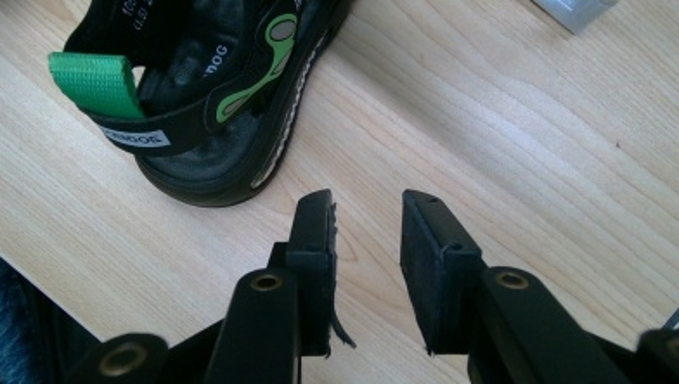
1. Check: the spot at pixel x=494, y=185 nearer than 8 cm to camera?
no
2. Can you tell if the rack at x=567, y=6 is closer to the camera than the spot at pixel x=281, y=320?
no
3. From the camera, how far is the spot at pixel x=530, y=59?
about 19.3 cm
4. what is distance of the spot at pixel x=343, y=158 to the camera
about 19.4 cm
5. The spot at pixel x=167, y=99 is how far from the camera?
about 11.5 cm
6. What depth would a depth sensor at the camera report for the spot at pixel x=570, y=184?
about 19.2 cm
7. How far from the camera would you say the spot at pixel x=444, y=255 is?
about 7.4 cm
